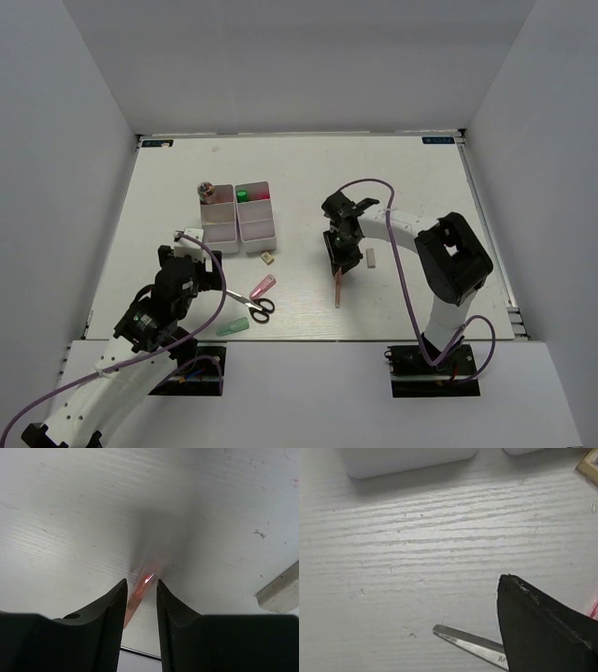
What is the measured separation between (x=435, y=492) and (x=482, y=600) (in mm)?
77

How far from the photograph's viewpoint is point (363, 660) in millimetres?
273

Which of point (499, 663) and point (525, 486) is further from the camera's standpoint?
point (525, 486)

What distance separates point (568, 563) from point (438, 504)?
0.091m

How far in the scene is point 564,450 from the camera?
0.304 meters

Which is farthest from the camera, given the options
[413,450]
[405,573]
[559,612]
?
[405,573]

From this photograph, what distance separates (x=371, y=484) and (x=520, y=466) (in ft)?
0.333

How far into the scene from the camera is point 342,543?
28.4 centimetres

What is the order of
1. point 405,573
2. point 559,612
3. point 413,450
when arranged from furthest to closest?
point 405,573
point 413,450
point 559,612

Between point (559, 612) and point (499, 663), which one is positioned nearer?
point (559, 612)

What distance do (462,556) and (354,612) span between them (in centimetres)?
7.8

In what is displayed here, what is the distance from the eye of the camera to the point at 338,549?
283mm

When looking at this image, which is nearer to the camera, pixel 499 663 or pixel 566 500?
pixel 499 663

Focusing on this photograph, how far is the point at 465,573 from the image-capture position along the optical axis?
28.6cm

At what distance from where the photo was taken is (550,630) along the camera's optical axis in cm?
10.5

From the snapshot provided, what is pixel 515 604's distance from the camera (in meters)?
0.134

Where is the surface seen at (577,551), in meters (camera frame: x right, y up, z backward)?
(0.081, 0.006, -0.293)

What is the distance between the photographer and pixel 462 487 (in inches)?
11.64

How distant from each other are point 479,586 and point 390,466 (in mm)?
96

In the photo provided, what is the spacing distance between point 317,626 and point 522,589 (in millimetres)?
182

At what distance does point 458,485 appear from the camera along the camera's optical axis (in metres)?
0.296

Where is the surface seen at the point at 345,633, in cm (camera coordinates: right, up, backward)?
(-6.6, -4.7, -27.5)

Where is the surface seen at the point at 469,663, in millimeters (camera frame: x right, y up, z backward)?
(12, -63, -277)
